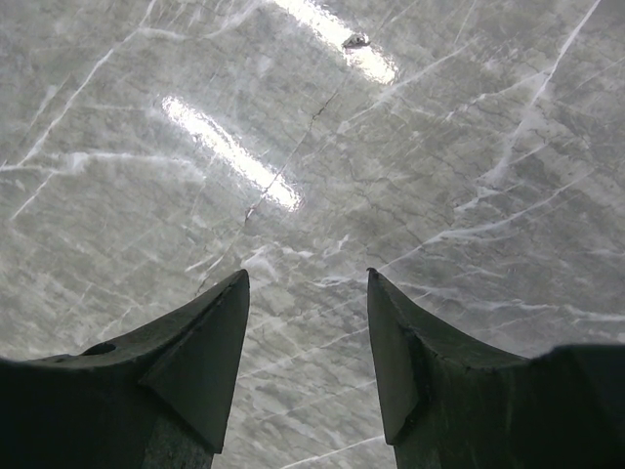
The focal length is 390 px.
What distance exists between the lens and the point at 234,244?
0.776 ft

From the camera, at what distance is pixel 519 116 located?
0.181 metres

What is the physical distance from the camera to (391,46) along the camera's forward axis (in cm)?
18.6

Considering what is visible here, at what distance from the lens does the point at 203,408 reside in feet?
0.306

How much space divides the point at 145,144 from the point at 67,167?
6.4 centimetres

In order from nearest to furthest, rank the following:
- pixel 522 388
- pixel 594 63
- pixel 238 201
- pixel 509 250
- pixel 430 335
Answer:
pixel 522 388 → pixel 430 335 → pixel 594 63 → pixel 509 250 → pixel 238 201

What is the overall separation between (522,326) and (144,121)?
0.810 feet

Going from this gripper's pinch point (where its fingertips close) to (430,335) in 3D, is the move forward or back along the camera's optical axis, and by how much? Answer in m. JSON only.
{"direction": "back", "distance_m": 0.065}

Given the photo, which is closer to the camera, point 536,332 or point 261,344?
point 536,332

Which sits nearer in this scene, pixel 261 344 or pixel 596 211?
pixel 596 211

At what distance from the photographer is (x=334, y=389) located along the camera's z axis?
248 mm

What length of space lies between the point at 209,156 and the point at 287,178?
0.161 ft

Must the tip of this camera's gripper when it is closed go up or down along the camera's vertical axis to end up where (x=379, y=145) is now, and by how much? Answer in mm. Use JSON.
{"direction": "up", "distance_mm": 64}

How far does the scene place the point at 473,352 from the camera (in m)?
0.073

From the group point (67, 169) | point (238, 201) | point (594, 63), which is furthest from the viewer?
point (67, 169)

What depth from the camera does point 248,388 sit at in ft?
0.868

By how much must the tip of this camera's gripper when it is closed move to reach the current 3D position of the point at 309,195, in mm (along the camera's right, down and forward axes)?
(-1, -39, 67)

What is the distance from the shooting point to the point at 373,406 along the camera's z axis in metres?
0.244

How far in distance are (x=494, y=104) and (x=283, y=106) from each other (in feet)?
0.348

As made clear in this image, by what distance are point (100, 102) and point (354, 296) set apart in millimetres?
194

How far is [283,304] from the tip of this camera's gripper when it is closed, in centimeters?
9.6

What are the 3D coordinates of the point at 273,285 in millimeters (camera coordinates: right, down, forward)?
(-29, 33, 237)

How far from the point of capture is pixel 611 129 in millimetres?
174

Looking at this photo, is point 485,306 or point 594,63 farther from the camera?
point 485,306

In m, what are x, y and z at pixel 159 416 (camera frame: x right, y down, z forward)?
(-0.029, 0.034, 0.069)

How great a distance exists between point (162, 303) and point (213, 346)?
7.13 inches

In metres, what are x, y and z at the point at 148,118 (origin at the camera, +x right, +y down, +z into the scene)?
(-0.102, -0.068, 0.228)
